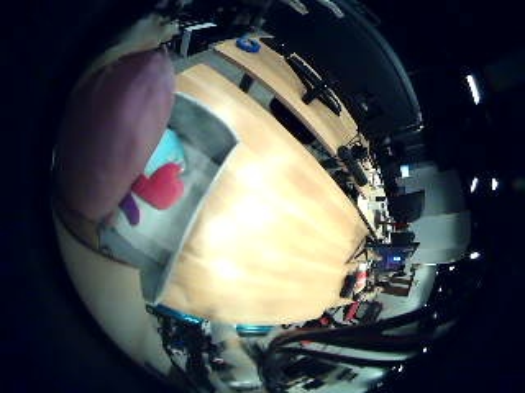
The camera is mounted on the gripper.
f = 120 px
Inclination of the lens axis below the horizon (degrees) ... 64 degrees
